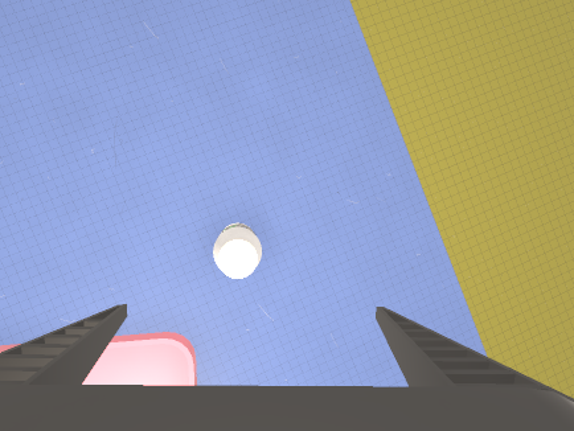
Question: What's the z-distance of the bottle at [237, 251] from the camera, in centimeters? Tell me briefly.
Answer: Relative to the camera, the bottle at [237, 251] sits at a depth of 24.6 centimeters.

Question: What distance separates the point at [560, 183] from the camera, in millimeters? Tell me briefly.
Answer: The distance from the camera to the point at [560, 183] is 1305 millimeters.

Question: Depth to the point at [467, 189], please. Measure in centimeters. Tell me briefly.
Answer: The point at [467, 189] appears at a camera distance of 124.5 centimeters.

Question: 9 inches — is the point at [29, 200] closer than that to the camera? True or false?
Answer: false

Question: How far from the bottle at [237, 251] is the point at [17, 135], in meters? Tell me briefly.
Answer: The 3D distance between the point at [17, 135] and the bottle at [237, 251] comes to 0.298 meters.

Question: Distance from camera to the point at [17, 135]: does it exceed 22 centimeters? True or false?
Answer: true

